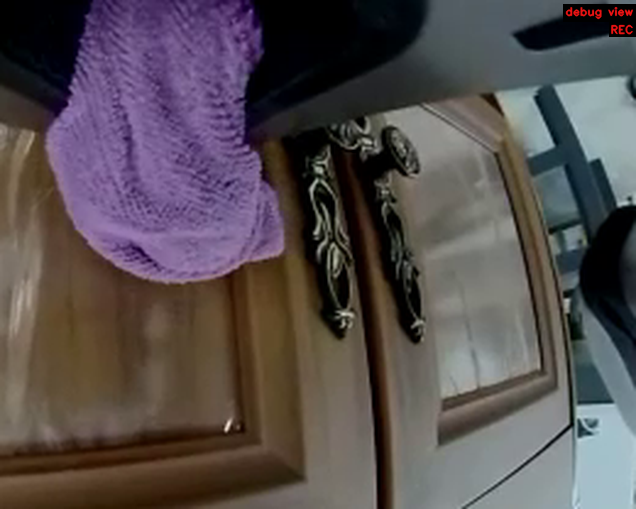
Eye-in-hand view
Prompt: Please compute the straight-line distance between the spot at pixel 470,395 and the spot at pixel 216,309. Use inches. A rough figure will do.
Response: 6 inches

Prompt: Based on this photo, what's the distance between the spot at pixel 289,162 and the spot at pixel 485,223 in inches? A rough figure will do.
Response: 7 inches

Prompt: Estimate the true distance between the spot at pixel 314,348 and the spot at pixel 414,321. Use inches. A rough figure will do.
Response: 2 inches

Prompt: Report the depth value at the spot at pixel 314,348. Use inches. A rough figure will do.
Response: 5 inches

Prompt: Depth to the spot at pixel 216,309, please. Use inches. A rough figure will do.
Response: 4 inches

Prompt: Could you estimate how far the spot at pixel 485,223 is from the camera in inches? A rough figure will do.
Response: 11 inches

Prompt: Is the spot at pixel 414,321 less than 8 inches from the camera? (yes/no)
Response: yes

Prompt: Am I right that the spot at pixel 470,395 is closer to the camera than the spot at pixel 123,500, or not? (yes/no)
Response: no

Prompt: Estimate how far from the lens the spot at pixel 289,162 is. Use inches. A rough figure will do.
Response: 6 inches

